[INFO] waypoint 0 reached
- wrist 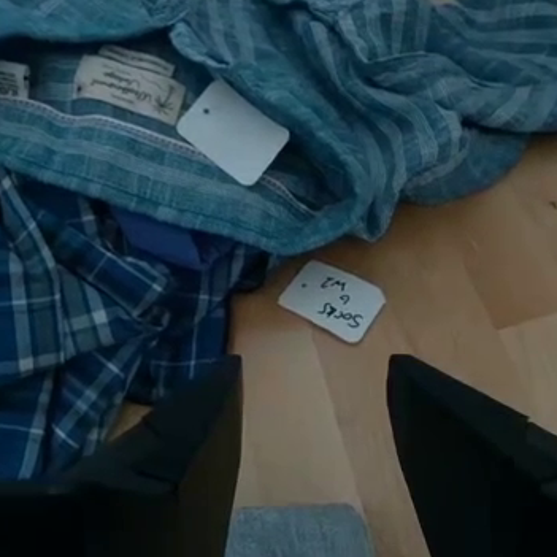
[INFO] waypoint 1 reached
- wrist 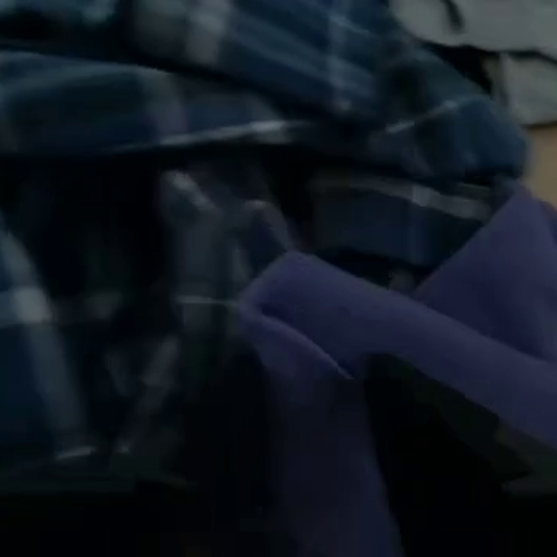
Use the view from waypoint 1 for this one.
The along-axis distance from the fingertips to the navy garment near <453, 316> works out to 0.2 inches.
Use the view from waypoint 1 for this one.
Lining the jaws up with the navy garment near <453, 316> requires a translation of 1.2 inches right and 0.4 inches up.
